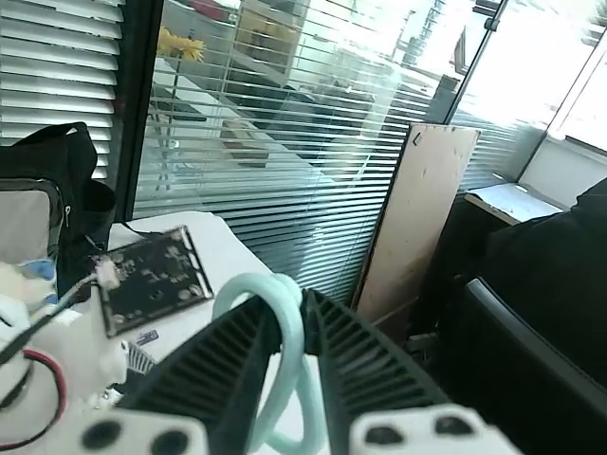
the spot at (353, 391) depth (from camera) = 0.3 feet
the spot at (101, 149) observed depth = 2.3 feet
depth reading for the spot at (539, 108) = 5.7 feet
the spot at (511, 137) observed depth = 5.6 feet
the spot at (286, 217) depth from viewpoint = 3.6 feet
